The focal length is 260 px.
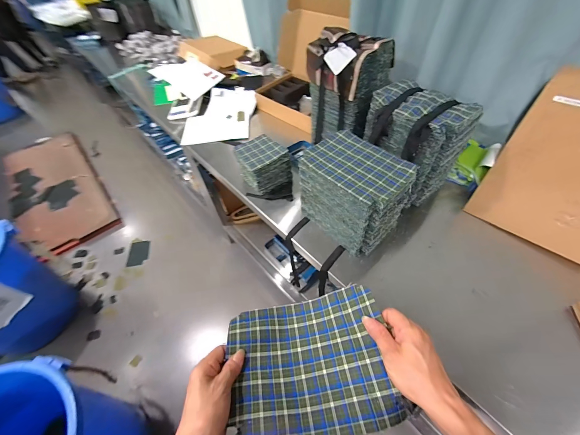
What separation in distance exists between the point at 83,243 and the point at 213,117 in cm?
145.8

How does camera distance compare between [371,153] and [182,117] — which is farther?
[182,117]

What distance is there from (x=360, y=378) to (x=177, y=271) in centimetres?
158.5

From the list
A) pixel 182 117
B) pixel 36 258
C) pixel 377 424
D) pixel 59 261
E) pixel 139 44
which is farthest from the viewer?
pixel 139 44

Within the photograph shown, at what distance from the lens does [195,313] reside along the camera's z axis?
5.350 ft

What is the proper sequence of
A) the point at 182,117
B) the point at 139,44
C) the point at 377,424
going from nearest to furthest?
1. the point at 377,424
2. the point at 182,117
3. the point at 139,44

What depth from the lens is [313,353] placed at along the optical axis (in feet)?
1.299

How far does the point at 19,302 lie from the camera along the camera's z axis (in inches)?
47.86

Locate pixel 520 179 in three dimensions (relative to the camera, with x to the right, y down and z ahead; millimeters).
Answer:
(686, -112, 761)

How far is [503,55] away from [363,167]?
0.545m

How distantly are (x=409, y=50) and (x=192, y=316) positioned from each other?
5.704 feet

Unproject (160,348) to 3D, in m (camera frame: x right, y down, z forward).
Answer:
(-0.739, 0.744, 1.457)

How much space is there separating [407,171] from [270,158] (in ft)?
1.385

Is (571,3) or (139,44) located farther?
(139,44)

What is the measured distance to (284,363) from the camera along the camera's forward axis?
0.392m

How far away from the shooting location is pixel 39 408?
104.0cm

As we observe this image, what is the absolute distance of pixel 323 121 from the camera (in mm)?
977

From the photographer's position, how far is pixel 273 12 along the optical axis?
3.994ft

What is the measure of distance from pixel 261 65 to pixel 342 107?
79.8 centimetres

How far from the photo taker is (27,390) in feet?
3.314

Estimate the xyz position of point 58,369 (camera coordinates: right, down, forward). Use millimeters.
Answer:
(-746, 490, 824)

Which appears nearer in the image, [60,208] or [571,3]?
[571,3]

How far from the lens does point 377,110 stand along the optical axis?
2.414ft
